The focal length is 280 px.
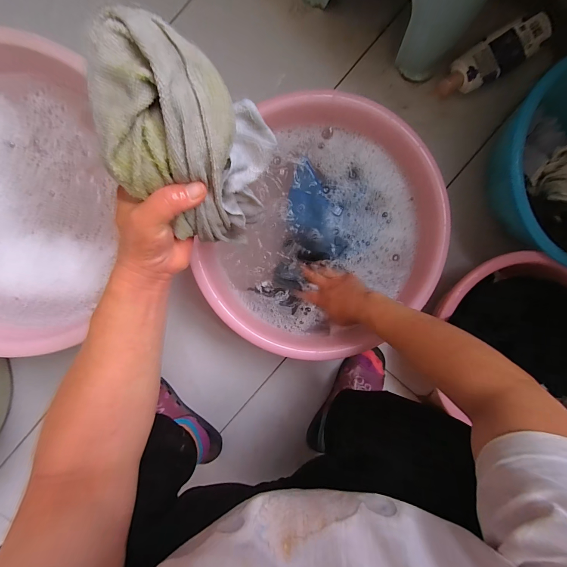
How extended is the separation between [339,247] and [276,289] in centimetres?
13.3

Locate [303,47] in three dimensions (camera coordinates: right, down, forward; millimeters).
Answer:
(39, -448, 527)

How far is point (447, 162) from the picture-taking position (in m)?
0.56

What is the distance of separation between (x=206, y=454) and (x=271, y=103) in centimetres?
63.7

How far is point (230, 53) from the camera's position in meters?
0.52

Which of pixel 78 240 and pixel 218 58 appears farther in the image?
pixel 218 58

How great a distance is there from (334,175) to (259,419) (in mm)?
508

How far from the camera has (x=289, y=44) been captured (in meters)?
0.52

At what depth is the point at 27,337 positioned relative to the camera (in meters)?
0.43

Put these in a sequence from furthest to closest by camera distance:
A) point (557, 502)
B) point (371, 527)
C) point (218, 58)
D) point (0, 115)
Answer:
point (218, 58)
point (0, 115)
point (371, 527)
point (557, 502)

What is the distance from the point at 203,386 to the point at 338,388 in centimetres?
27.7

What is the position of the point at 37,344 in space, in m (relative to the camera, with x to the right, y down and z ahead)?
(-0.370, 0.091, 0.437)

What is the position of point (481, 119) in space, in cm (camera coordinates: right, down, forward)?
(40.0, -32.9, 55.5)

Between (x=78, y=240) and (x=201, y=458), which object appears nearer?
(x=78, y=240)

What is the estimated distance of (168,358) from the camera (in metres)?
0.57

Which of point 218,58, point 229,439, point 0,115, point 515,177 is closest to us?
point 0,115

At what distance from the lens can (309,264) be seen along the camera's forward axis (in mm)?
502

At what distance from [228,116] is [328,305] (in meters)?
0.32

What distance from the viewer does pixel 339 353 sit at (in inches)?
17.95

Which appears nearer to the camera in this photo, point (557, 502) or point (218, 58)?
point (557, 502)

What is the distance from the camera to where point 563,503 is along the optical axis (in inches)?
6.93

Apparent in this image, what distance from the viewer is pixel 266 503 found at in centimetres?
27.2

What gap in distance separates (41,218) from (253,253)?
12.46 inches
